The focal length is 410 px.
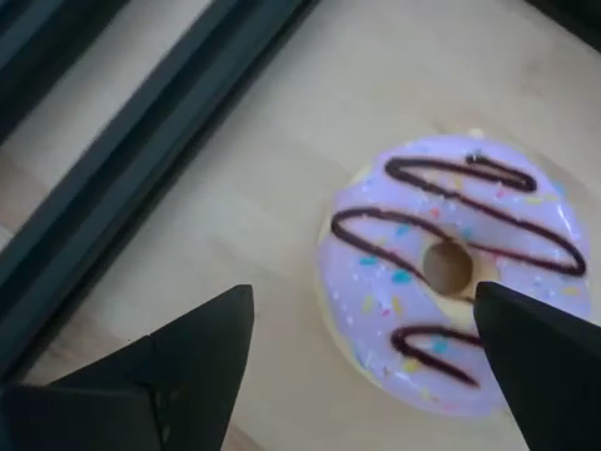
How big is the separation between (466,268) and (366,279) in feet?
0.10

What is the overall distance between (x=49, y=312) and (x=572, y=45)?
21.3cm

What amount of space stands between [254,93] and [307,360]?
9.6 cm

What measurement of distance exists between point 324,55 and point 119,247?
100 millimetres

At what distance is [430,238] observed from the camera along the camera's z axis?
112 mm

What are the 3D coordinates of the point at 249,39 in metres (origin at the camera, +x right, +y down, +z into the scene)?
(-0.016, -0.060, 0.134)

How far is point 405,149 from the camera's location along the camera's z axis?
11.7cm

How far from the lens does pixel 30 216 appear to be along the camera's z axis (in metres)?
0.14

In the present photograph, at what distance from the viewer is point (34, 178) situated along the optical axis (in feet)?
0.46

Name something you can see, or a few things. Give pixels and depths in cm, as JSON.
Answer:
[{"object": "lilac-iced doughnut", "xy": [462, 268], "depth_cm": 11.6}, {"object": "frame rail", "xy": [119, 177], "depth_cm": 12.7}]

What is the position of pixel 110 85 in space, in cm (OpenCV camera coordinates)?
(-6.6, -4.9, 14.7)

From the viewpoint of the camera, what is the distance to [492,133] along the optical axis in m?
0.15

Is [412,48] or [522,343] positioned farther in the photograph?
[412,48]

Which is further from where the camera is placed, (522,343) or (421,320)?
(421,320)

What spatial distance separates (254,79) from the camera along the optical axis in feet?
0.49

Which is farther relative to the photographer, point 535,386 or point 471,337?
point 471,337

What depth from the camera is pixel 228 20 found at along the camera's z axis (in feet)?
0.44

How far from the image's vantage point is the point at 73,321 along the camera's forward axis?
0.14 m
